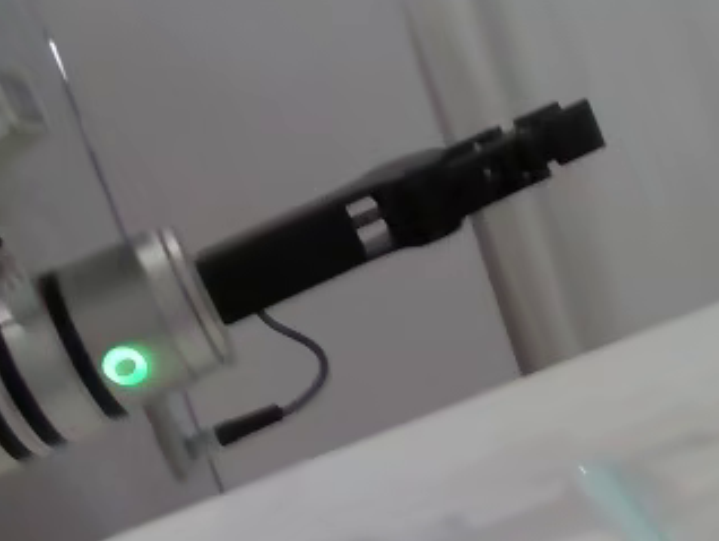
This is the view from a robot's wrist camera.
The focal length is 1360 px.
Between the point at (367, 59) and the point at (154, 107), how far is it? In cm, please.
24.6 cm

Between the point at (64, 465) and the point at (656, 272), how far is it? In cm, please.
69.5 cm

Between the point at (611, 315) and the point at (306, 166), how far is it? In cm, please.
39.6 cm

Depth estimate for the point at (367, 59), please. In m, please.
1.602 m

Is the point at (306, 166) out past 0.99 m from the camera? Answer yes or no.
yes

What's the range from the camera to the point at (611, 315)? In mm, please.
1511 mm

